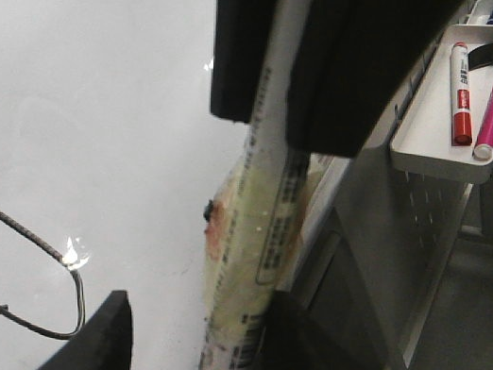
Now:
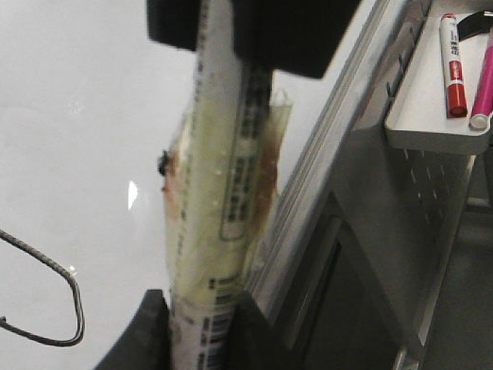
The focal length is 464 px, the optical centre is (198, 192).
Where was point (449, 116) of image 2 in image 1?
[453, 143]
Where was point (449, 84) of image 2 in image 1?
[455, 112]
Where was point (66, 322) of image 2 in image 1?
[67, 315]
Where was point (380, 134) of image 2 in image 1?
[384, 155]
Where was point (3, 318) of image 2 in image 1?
[5, 306]
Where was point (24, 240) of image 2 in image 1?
[31, 229]
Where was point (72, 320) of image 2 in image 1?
[73, 314]
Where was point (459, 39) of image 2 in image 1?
[469, 68]
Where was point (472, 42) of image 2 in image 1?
[481, 72]
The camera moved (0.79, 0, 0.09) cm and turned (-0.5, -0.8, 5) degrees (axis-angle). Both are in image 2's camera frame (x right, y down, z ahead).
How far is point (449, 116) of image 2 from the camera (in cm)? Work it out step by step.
Same point in image 1: (453, 143)
Lens distortion: small
With the camera's turn undone = (453, 143) rotated by (0.5, 0.8, -5) degrees = (456, 116)
Shift in x = 456 - 449 = 7 px, too small to triangulate
Depth ~ 43.6 cm
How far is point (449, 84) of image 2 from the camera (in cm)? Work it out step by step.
Same point in image 1: (455, 112)
Lens distortion: small
With the camera's turn undone = (455, 112) rotated by (0.5, 0.8, -5) degrees = (456, 85)
Shift in x = 456 - 449 = 7 px, too small to triangulate
Depth ~ 45.1 cm
